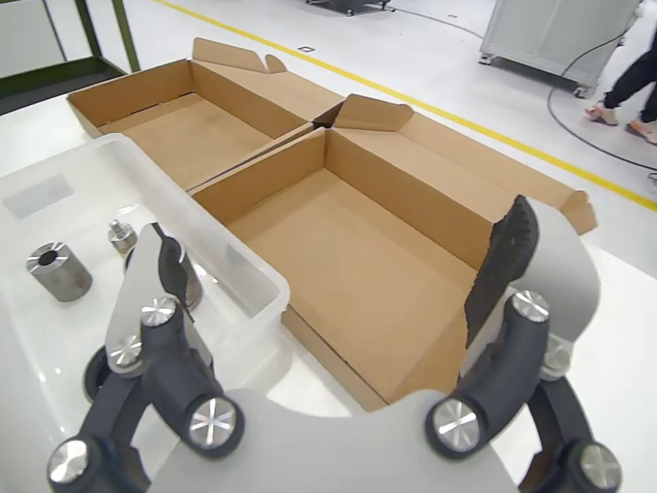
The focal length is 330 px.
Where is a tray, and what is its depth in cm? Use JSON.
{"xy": [253, 268], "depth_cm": 26.5}
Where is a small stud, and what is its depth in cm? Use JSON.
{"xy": [123, 234], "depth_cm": 32.6}
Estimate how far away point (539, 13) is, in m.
2.436
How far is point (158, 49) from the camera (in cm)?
219.5
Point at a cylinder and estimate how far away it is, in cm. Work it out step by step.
Position in the image: (58, 270)
Edge pixels: (38, 249), (83, 294)
Size in the image = √((83 − 38)² + (294 − 249)²) = 64 px
Physical size ≈ 6.1 cm
Distance = focal length × physical size / size in the image = 330 × 6.1 / 64 = 31.5 cm
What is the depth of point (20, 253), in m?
0.333
